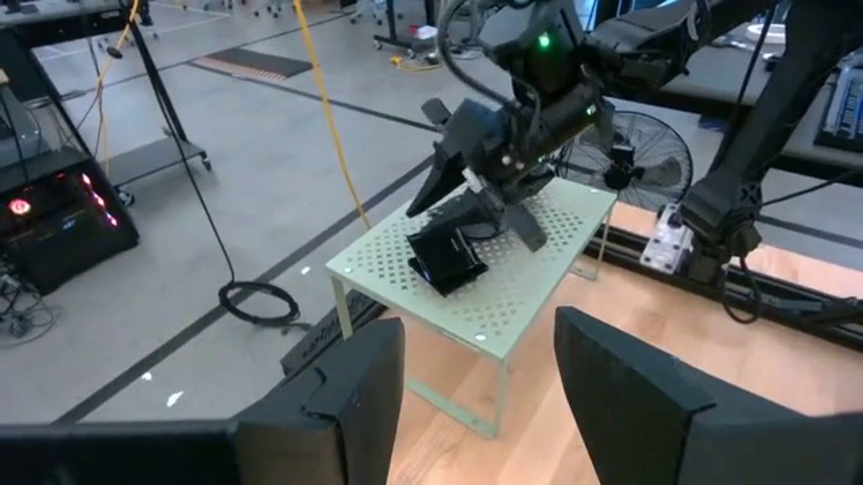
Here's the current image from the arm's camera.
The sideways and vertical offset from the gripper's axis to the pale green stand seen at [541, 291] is 9.9 cm to the right and 14.2 cm down.
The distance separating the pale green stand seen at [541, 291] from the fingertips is 35.8 cm.
